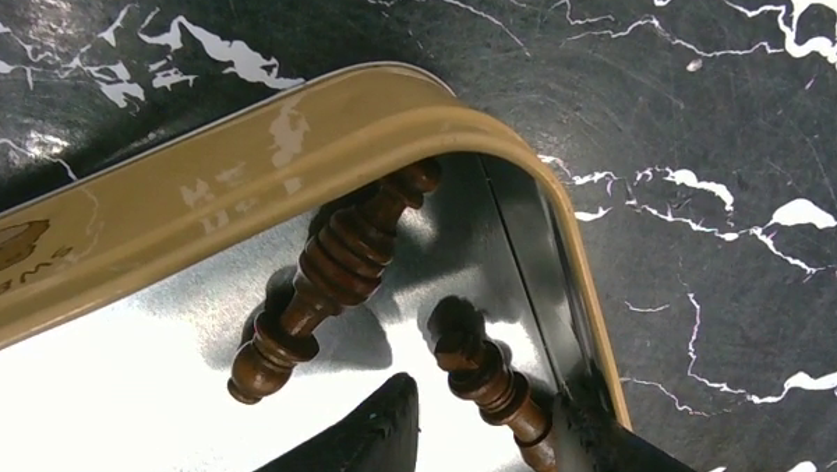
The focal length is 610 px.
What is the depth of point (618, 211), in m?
0.160
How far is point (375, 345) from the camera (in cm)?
15.4
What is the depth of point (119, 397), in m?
0.139
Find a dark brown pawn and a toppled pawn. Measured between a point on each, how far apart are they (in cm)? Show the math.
Dark brown pawn: at (348, 252), depth ~ 12.1 cm
Toppled pawn: at (487, 383), depth ~ 14.7 cm
Difference across the image ~ 4.0 cm
Depth difference = 14.7 - 12.1 = 2.6 cm
Distance = sqrt(difference across the image**2 + depth difference**2) = sqrt(4.0**2 + 2.6**2) = 4.8 cm
